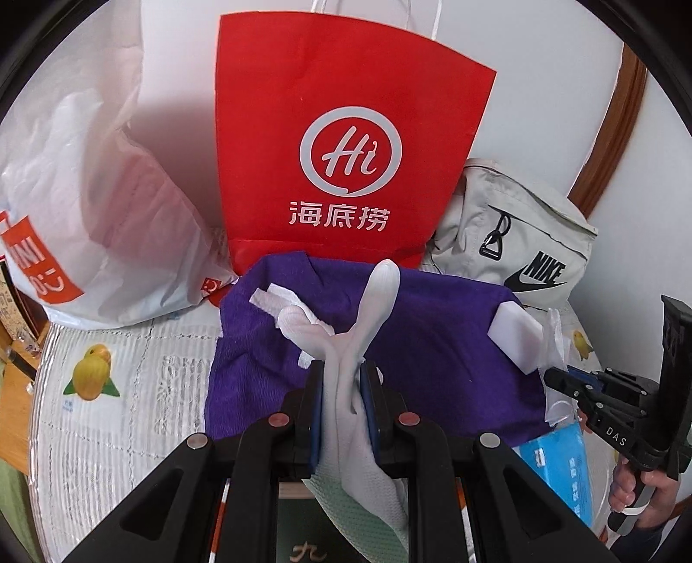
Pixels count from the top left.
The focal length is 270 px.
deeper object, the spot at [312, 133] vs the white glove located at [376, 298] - The spot at [312, 133]
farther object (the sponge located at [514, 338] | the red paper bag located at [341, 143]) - The sponge
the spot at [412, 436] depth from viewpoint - 7 cm
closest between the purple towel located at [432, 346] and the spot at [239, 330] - The spot at [239, 330]
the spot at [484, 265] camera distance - 32 cm
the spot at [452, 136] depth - 19 cm
